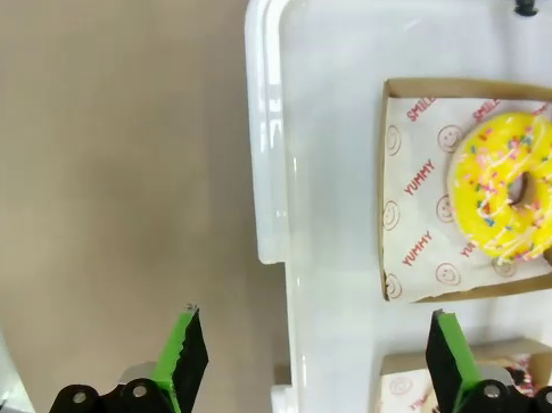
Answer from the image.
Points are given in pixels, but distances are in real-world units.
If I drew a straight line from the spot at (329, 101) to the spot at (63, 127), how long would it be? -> 7.1 inches
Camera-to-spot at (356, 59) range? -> 8.9 inches
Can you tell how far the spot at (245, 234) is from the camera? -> 10.6 inches
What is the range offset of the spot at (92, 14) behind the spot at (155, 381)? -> 5.0 inches
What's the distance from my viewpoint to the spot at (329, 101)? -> 9.2 inches
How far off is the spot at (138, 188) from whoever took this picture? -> 10.5 inches
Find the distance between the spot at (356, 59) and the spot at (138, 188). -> 6.4 inches
